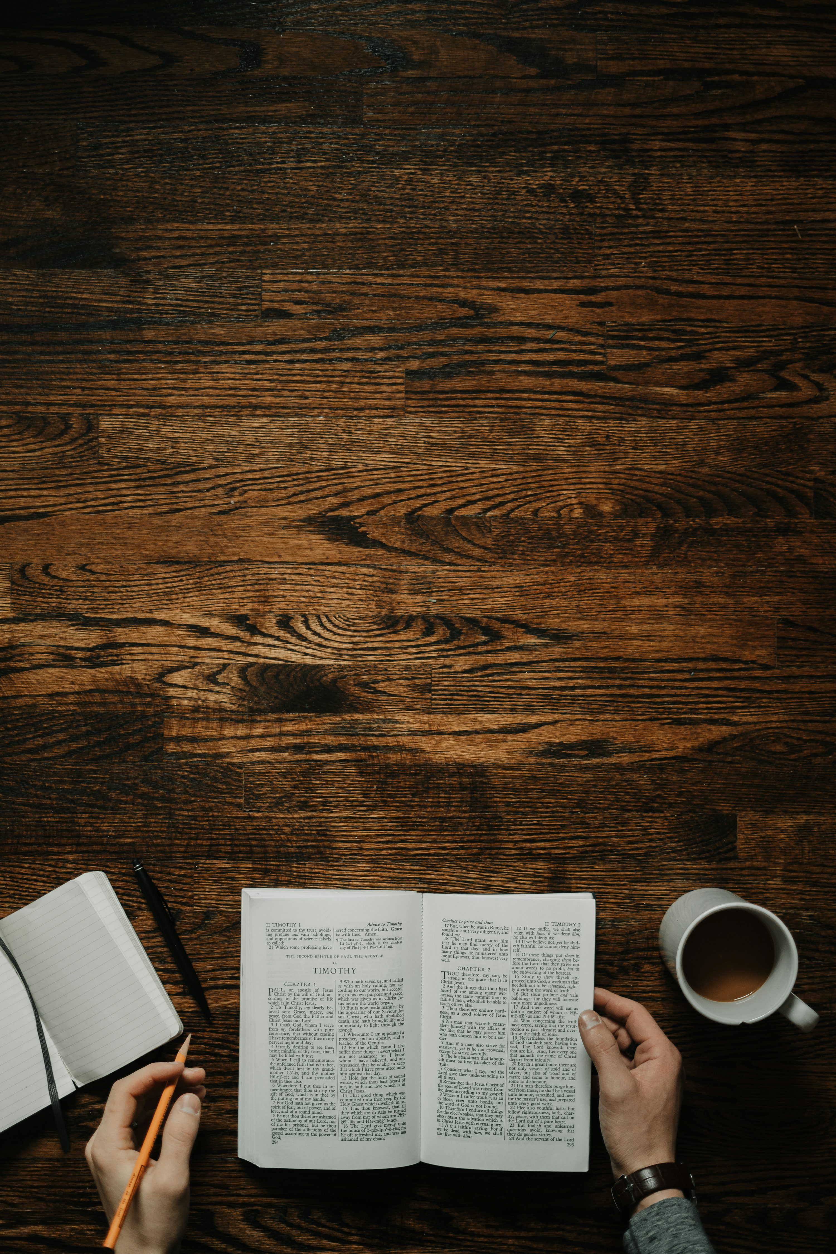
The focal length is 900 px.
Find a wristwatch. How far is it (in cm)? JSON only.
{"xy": [652, 1184], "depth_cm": 61.5}
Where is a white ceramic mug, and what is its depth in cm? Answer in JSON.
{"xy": [762, 994], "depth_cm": 63.7}
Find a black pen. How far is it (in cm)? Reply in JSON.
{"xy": [170, 936], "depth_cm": 68.8}
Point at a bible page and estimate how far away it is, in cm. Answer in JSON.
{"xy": [328, 1028], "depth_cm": 67.2}
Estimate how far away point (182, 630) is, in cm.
71.5
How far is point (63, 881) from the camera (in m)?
0.701
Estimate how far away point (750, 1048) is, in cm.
68.9
